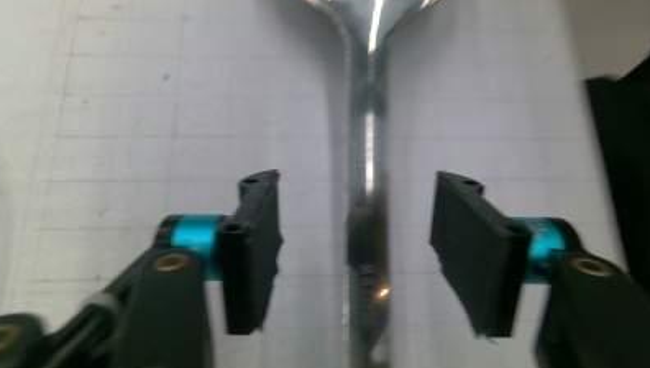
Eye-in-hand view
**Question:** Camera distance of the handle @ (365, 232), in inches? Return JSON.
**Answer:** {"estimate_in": 5.5}

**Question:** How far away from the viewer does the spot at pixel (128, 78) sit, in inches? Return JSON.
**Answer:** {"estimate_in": 6.1}

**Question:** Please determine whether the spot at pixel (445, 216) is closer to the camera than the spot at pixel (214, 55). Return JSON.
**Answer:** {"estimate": true}

